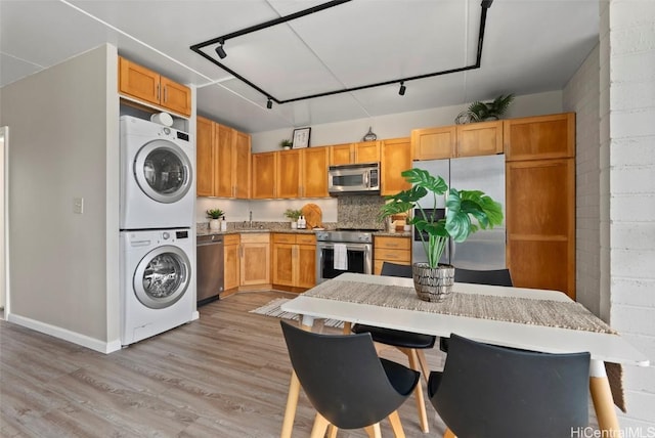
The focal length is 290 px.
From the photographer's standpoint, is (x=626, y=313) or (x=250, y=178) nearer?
(x=626, y=313)

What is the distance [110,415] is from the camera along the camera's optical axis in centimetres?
164

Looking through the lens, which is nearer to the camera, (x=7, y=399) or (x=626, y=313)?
(x=626, y=313)

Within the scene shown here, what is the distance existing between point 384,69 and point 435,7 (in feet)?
2.95

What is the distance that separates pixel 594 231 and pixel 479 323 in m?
2.32

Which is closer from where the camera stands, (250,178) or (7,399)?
(7,399)

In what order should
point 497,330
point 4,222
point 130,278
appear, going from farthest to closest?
1. point 4,222
2. point 130,278
3. point 497,330

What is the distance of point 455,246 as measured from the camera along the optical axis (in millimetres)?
3201

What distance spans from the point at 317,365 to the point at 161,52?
9.62 feet

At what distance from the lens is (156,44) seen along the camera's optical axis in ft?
7.99

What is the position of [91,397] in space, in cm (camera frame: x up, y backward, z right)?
(-111, -179, -147)

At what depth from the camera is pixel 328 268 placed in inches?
158

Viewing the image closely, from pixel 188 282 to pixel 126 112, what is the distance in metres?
1.82

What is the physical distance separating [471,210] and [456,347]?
0.62 m

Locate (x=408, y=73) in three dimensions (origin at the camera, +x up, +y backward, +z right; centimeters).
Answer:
(150, -295, 83)

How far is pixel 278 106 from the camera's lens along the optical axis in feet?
13.0

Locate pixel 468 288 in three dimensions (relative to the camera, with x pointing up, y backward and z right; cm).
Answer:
(-39, -162, 79)

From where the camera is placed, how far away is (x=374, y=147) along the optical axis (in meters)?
4.13

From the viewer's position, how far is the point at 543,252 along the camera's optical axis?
3049 millimetres

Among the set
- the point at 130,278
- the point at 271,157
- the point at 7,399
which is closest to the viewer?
the point at 7,399

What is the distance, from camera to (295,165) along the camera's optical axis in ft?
15.2

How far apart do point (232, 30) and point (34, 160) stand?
2.41 meters

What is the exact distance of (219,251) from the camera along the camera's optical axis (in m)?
3.81
